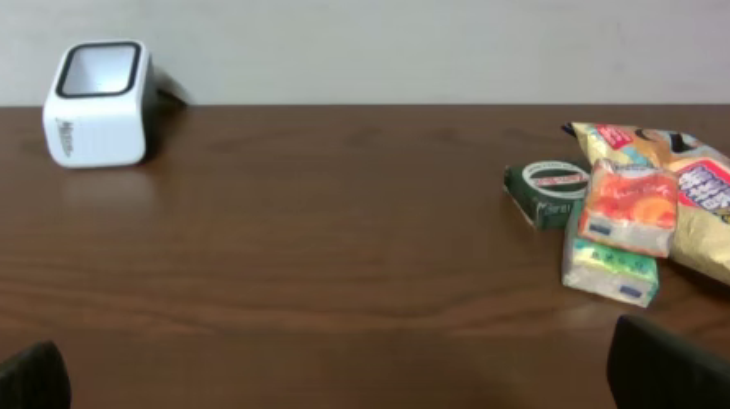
the packet at (x=629, y=216) from gripper fingertips	30.1 centimetres
